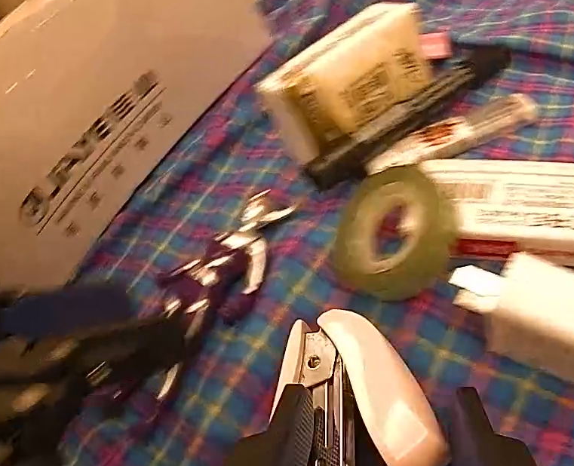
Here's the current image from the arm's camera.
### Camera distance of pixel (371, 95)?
Approximately 19.0 cm.

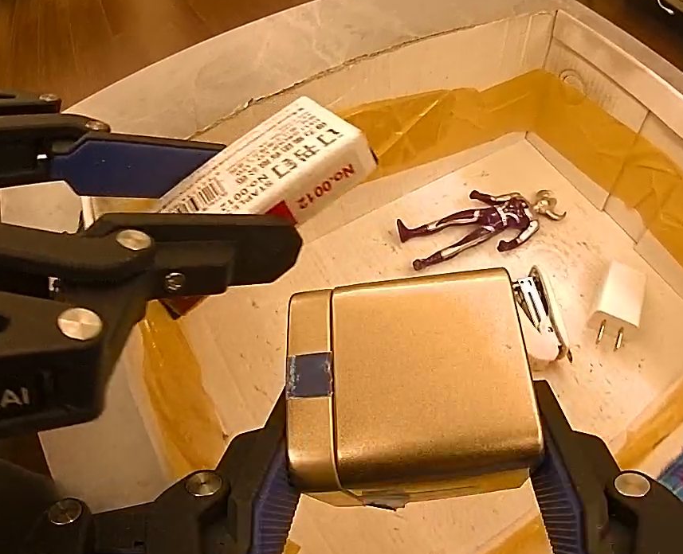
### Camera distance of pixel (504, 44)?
Approximately 27.3 cm.

